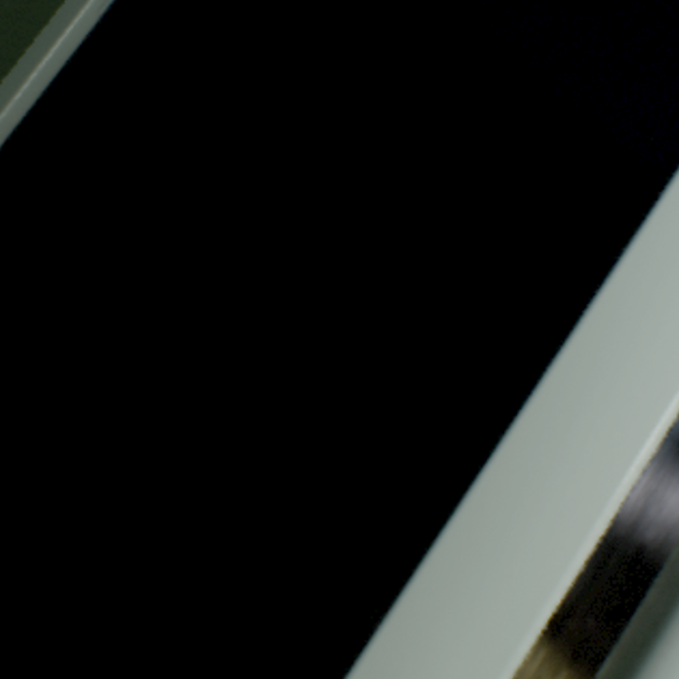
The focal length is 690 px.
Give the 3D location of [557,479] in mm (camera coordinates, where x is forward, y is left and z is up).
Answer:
(451, -128, -82)

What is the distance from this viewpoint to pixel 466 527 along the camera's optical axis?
46 cm

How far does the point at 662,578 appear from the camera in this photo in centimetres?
45

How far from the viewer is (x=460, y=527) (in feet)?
1.50

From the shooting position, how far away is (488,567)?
45 centimetres

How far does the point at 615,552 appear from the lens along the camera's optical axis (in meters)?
0.85

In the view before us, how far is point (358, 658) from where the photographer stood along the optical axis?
0.45m

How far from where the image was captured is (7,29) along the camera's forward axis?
2.74 feet

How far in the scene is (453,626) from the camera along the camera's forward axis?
441 millimetres

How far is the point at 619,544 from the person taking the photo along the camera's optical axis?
861 millimetres
